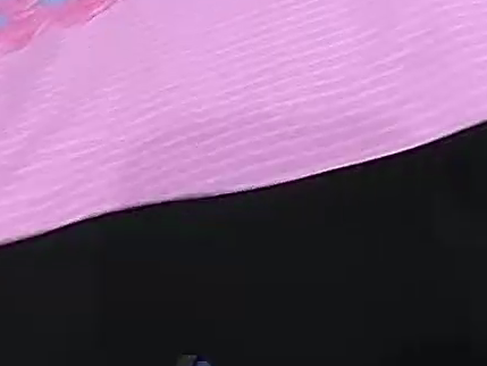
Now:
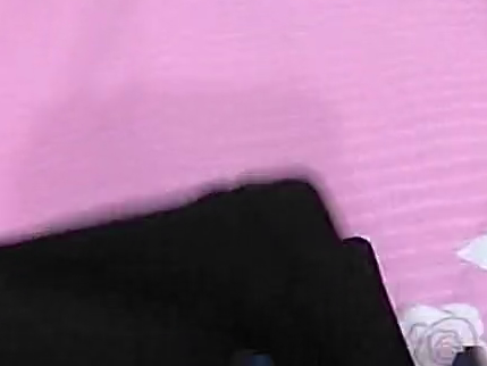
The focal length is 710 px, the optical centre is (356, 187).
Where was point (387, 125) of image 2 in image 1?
out of view
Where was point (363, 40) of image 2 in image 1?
out of view
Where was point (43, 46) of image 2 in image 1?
[322, 8]
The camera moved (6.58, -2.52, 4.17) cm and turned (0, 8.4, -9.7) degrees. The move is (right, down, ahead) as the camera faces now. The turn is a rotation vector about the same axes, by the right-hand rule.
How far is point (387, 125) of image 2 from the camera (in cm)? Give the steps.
Same point in image 1: out of view, so can't triangulate
Depth by eye ~ 19.9 cm
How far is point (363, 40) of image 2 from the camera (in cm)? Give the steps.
Same point in image 1: out of view, so can't triangulate
Depth by eye ~ 22.3 cm
